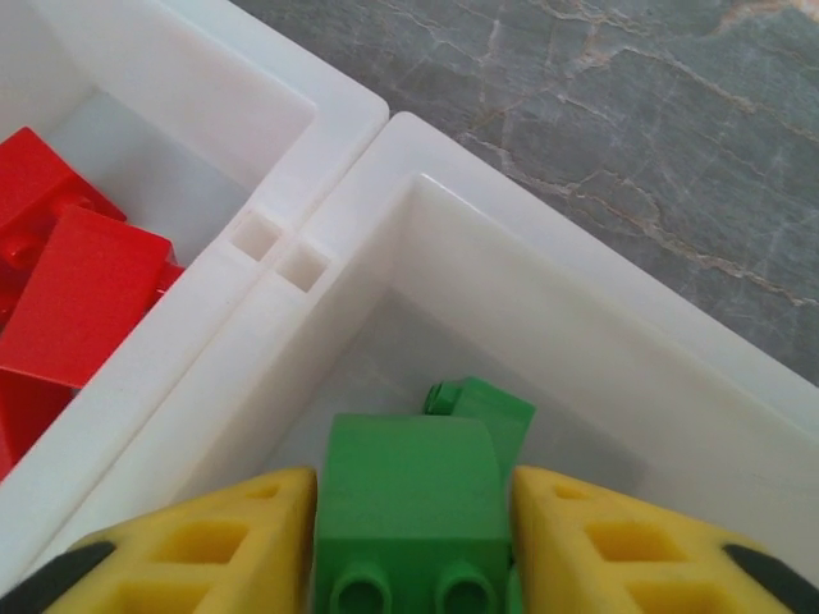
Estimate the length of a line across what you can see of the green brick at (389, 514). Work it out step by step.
True size ≈ 2.8 cm
Opposite edges: (318, 514), (506, 514)
Size in pixels = 506 − 318 = 188 px
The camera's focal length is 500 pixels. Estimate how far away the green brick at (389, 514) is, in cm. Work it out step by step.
Distance = focal length × true size / size in pixels = 500 × 2.8 / 188 = 7.4 cm
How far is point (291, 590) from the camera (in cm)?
7.5
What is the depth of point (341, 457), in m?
0.08
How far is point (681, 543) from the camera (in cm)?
6.5
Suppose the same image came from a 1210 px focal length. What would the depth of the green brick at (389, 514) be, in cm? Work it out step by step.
Distance = focal length × true size / size in pixels = 1210 × 2.8 / 188 = 18.0 cm
